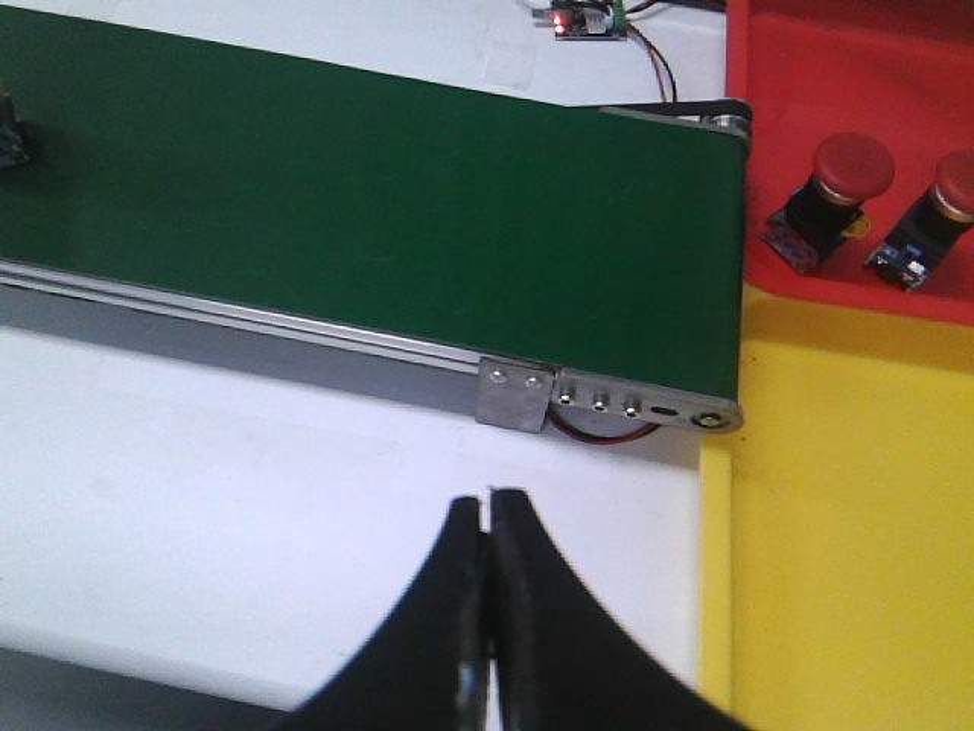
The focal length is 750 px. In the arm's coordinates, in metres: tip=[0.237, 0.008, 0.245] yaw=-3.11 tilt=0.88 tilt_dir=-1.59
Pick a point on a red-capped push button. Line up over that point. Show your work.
Red-capped push button: pixel (854, 166)
Spot straight below the gripper: (467, 697)
Error right in the image ≈ 0.184 m
Error up in the image ≈ 0.223 m
Image right, in the arm's axes = (cos(yaw), sin(yaw)) = (cos(-3.11), sin(-3.11)) = (-1.000, -0.032)
Image up, in the arm's axes = (-sin(yaw), cos(yaw)) = (0.032, -1.000)
Move = error right · image right + error up · image up = 0.184 · (-1.000, -0.032) + 0.223 · (0.032, -1.000) = (-0.177, -0.229) m
New position = tip + move = (0.237, 0.008) + (-0.177, -0.229) = (0.060, -0.221) m
Distance to move = √((-0.177)² + (-0.229)²) = 0.289 m
Lined up before the move (within 0.02 m)? 0.289 ≥ 0.02, so no
